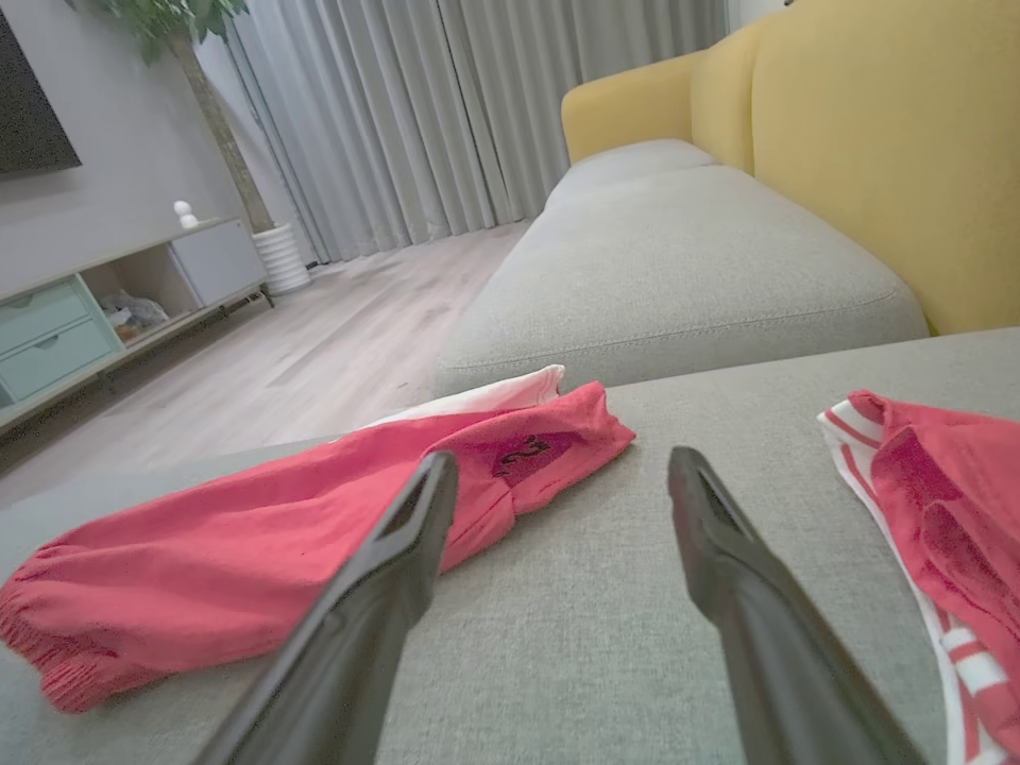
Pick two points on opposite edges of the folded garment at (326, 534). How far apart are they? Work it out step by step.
Real size ~ 29.5 cm
Edge pixels: (7, 646), (628, 429)
Size in pixels = sqrt((628 - 7)**2 + (646 - 429)**2) = 658 px
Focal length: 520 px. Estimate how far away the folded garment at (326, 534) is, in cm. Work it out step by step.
Distance = focal length * real size / size in pixels = 520 * 29.5 / 658 = 23.3 cm
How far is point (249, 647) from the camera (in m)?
0.204
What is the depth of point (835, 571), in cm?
19.7
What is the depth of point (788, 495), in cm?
23.5
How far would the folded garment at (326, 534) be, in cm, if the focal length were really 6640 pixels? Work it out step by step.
Distance = focal length * real size / size in pixels = 6640 * 29.5 / 658 = 297.7 cm
